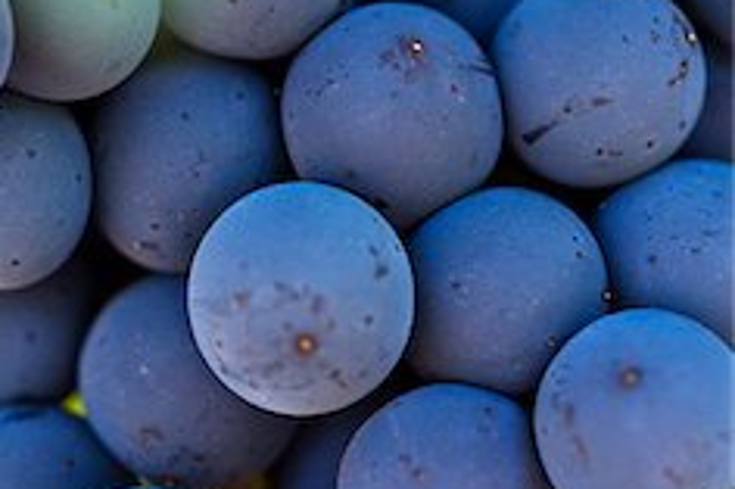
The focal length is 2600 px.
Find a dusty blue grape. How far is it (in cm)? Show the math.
Pixel: (300, 297)
Opposite edges: (281, 185), (322, 412)
Span in the image = √((322 - 281)² + (412 - 185)²) = 231 px
True span ≈ 1.3 cm
Distance from the camera = focal length · true span / span in the image = 2600 · 1.3 / 231 = 14.6 cm
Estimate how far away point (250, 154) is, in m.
0.157
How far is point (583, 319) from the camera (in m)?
0.151
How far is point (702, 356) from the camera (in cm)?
14.5
